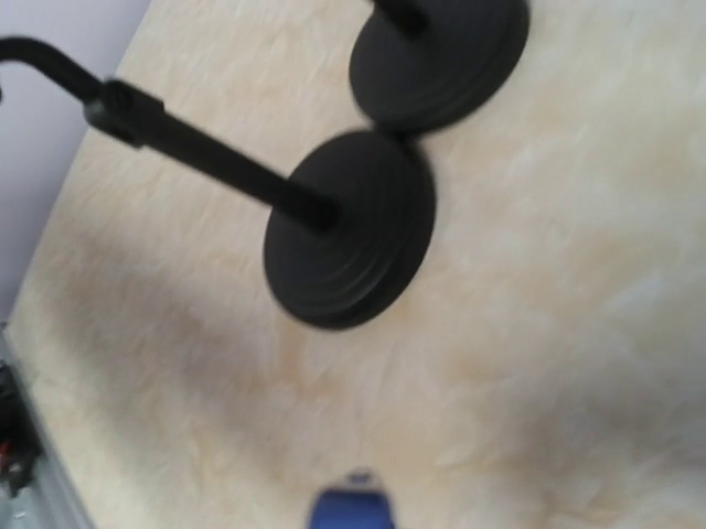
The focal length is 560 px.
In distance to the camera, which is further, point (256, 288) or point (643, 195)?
point (256, 288)

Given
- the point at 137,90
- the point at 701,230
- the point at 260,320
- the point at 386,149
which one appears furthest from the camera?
the point at 260,320

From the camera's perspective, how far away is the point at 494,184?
255 millimetres

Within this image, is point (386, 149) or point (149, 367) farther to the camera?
point (149, 367)

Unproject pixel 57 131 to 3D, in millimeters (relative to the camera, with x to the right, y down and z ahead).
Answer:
(-404, -186, 721)

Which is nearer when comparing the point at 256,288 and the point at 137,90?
the point at 137,90

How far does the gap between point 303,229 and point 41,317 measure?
45.8cm

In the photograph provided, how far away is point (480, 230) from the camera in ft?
0.828

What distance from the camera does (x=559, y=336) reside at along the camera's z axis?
21.3 cm

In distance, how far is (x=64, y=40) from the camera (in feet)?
2.270

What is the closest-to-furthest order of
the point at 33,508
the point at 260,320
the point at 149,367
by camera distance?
the point at 260,320 → the point at 149,367 → the point at 33,508

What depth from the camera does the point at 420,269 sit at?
268 millimetres

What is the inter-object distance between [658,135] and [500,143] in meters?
0.074

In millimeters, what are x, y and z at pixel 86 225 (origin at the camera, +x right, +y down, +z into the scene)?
(-289, -44, 589)

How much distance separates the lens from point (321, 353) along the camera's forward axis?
0.966ft

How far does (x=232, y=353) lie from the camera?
0.344 metres

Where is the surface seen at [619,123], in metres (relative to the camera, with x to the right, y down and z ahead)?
(0.115, -0.060, 0.220)

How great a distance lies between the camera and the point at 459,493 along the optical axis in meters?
0.219

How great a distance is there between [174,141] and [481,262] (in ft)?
0.464

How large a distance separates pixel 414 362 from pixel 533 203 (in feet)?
0.292

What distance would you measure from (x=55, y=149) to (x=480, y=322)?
69.9 cm

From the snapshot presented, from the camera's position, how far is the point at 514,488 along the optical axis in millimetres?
205

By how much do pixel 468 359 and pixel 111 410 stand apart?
317mm
